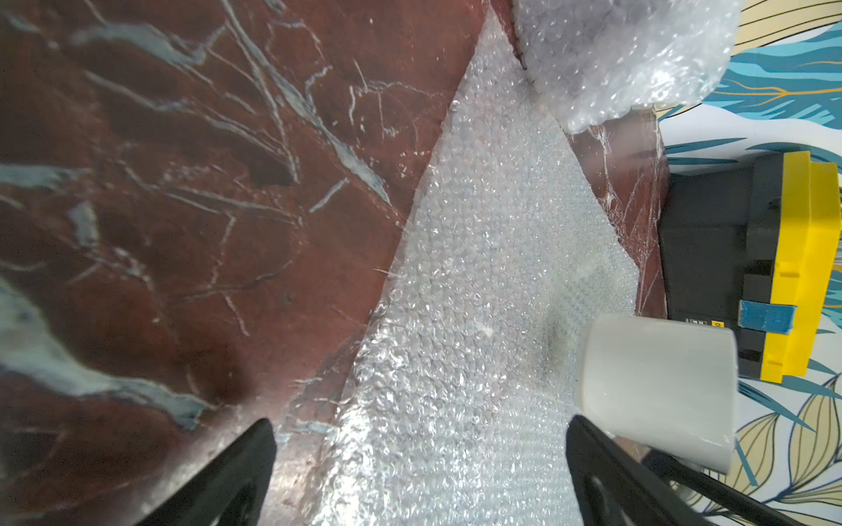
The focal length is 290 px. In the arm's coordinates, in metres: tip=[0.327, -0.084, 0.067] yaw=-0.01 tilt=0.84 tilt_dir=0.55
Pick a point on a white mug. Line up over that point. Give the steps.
White mug: at (656, 367)
Going straight down, the gripper lands at: (343, 377)
Offset right in the image ≈ 0.170 m
Offset up in the image ≈ -0.019 m, ignoring height (the point only appears above the landing spot because of the viewpoint)
Image right, in the arm's axes = (cos(yaw), sin(yaw)) = (cos(-0.01), sin(-0.01)) = (1.000, -0.010)
Image up, in the arm's axes = (-sin(yaw), cos(yaw)) = (0.010, 1.000)
Move = offset right * image right + offset up * image up = 0.170 * (1.000, -0.010) + (-0.019) * (0.010, 1.000) = (0.170, -0.021) m
Target = tip + move = (0.327, -0.084) + (0.170, -0.021) = (0.497, -0.105) m
Length of the move = sqrt(0.170^2 + (-0.021)^2) = 0.171 m
Lined up to begin with (within 0.02 m)? 0.171 >= 0.02, so no
